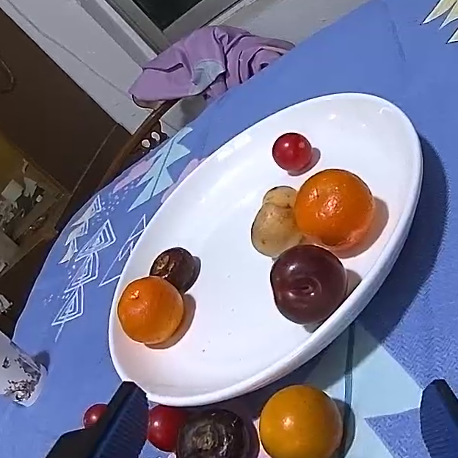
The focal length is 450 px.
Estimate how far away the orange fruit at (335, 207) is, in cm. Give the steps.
Actual span ~ 4.4 cm
Opposite edges: (300, 190), (370, 225)
Span in pixels = sqrt((370 - 300)**2 + (225 - 190)**2) = 78 px
Depth = focal length * actual span / span in pixels = 450 * 4.4 / 78 = 25.4 cm
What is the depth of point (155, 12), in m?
1.35
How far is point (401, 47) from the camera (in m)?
0.39
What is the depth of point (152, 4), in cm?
132.5
